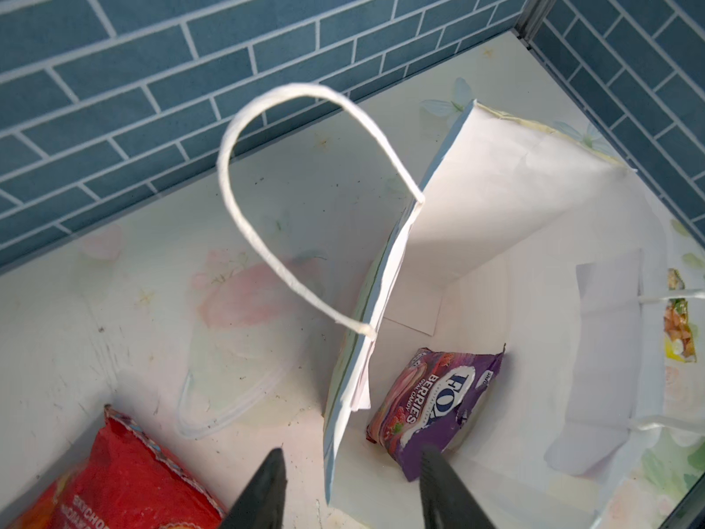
<question>Taking depth into account, what's the distance between point column 35, row 395 and point column 161, row 501?</question>
<answer>212mm</answer>
<question>Let me know the depth of point column 647, row 485.</question>
<answer>376mm</answer>
<question>Is the separation between point column 262, row 448 and the camera under 200mm?</question>
<answer>nope</answer>
